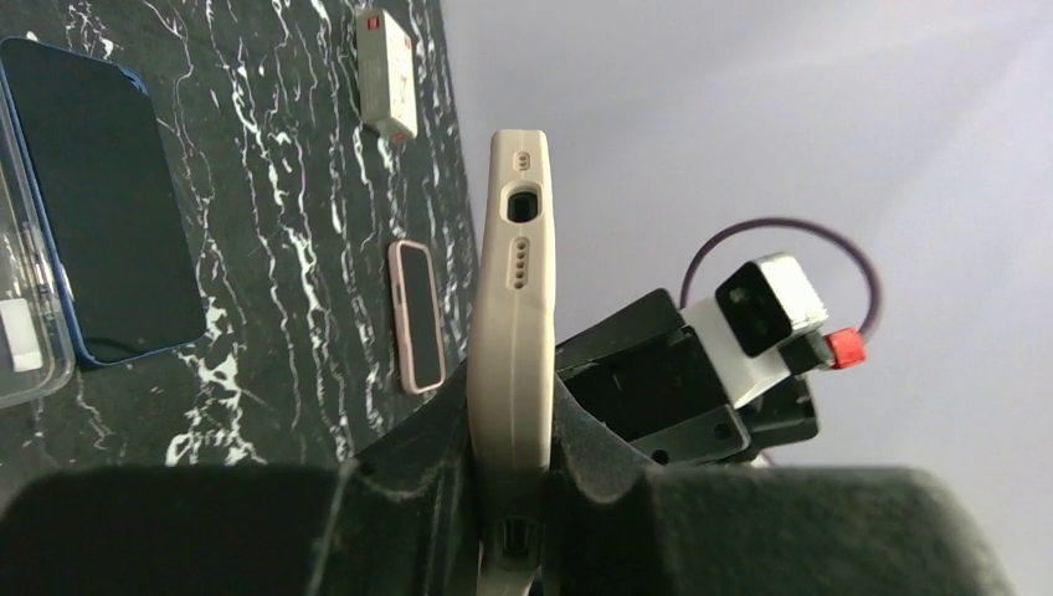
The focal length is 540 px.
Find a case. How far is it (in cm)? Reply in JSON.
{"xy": [37, 360], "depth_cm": 22.3}
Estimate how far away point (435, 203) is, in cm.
65.2
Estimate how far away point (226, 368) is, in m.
0.32
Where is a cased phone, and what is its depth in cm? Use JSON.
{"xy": [513, 319], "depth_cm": 8.6}
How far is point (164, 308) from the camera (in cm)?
27.5
